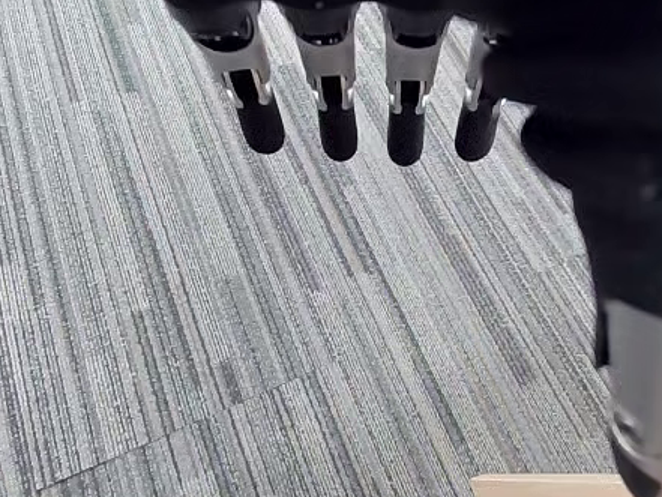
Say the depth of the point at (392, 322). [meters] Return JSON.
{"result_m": 0.580}
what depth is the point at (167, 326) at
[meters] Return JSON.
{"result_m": 0.548}
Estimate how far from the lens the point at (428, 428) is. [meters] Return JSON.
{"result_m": 0.528}
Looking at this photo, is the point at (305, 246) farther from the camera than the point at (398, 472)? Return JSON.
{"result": true}
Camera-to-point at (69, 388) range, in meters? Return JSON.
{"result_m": 0.510}
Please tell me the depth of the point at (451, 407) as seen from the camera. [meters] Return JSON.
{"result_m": 0.541}
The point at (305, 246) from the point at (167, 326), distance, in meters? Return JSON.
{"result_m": 0.185}
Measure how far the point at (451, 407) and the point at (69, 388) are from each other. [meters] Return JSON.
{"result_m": 0.412}
